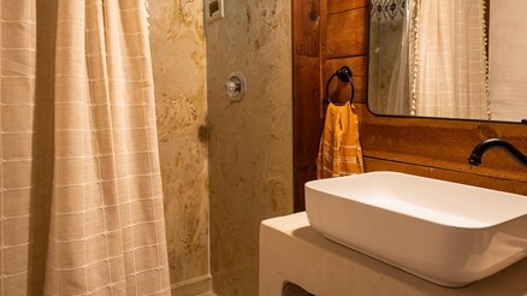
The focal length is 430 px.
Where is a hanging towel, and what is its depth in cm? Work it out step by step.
Location: (339, 143)
Endpoints: (336, 176), (343, 105)
Size in the image = sqrt((343 - 336)^2 + (176 - 105)^2) = 71 px
Physical size: about 25.8 cm
Depth = focal length * physical size / size in the image = 430 * 25.8 / 71 = 156.3 cm
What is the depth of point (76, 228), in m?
1.155
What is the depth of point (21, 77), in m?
1.144
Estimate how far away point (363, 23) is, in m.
1.574
